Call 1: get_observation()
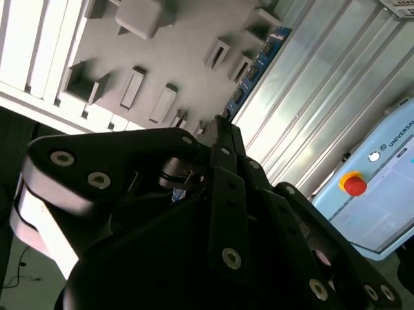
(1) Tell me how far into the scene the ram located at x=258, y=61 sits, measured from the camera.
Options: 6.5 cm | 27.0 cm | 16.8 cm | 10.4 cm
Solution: 16.8 cm
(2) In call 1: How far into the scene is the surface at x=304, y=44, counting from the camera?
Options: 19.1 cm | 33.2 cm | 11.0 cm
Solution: 33.2 cm
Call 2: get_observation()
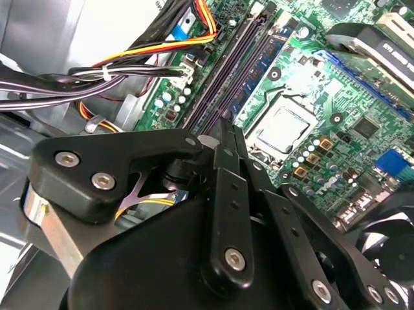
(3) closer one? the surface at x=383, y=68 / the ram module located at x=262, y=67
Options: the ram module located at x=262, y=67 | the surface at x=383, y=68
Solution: the surface at x=383, y=68
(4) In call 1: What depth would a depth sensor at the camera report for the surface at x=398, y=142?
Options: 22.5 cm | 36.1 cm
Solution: 36.1 cm
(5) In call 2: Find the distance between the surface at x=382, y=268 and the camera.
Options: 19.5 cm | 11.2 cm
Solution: 19.5 cm
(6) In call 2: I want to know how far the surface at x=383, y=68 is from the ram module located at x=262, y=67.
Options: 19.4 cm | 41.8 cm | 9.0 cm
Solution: 9.0 cm
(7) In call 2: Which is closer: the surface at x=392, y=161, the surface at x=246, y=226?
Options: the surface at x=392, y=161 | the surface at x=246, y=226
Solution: the surface at x=246, y=226
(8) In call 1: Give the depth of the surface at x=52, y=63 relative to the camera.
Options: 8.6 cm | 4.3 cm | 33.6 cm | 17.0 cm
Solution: 33.6 cm
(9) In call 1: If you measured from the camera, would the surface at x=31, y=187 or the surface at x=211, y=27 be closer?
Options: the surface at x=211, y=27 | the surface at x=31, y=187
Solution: the surface at x=31, y=187
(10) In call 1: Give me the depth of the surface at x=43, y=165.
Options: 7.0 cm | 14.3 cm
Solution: 7.0 cm
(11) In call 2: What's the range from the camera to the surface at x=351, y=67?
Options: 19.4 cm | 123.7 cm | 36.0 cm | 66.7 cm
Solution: 19.4 cm
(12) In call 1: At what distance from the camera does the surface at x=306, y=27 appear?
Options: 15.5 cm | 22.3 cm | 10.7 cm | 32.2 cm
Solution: 32.2 cm
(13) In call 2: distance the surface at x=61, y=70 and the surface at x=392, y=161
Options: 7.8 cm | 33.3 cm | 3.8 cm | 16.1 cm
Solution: 33.3 cm
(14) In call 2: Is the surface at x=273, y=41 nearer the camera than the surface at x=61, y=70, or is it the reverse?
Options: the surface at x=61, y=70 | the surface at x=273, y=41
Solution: the surface at x=273, y=41
